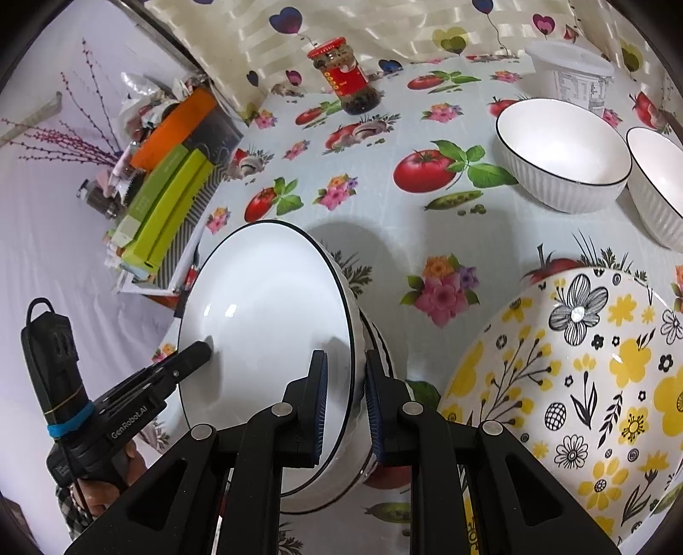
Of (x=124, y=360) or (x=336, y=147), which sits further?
(x=124, y=360)

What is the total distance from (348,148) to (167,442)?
49.0 cm

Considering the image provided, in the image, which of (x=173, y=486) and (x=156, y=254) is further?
(x=156, y=254)

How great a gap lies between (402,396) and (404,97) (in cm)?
43.0

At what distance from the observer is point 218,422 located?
0.173m

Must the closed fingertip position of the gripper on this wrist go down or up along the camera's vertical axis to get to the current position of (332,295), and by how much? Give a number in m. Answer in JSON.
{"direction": "up", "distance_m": 0.034}

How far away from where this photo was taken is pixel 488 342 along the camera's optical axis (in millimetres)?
115

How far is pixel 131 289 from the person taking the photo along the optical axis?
65.8 centimetres

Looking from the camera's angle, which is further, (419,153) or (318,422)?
(419,153)

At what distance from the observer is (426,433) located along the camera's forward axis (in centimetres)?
6.4

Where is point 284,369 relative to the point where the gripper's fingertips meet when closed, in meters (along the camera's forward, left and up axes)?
(0.032, 0.037, -0.014)

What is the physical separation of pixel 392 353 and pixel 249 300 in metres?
0.111

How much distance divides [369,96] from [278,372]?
40.9 cm

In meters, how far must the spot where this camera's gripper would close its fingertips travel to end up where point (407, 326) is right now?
0.076

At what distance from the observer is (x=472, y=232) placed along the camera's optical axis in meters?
0.190

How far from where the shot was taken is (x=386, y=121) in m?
0.314

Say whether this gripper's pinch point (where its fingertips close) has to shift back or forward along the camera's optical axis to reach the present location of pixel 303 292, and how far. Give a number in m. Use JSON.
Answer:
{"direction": "forward", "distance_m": 0.028}

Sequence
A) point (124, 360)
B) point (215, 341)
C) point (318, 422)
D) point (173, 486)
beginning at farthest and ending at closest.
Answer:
point (124, 360) > point (215, 341) > point (318, 422) > point (173, 486)

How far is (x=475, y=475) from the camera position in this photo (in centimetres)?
5.6

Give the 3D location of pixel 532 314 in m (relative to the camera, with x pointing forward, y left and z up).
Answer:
(0.112, -0.102, -0.013)

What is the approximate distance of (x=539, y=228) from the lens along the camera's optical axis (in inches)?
6.31

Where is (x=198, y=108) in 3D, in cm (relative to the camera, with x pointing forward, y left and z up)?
(46.3, 35.1, 45.1)

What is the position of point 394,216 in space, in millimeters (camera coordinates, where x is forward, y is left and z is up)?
(236, -50, 69)

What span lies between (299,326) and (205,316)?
0.098m

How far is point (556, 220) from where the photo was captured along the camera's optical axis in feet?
0.503

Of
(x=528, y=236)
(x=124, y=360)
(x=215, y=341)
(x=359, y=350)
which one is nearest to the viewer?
(x=359, y=350)

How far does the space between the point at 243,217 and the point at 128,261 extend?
34.1cm
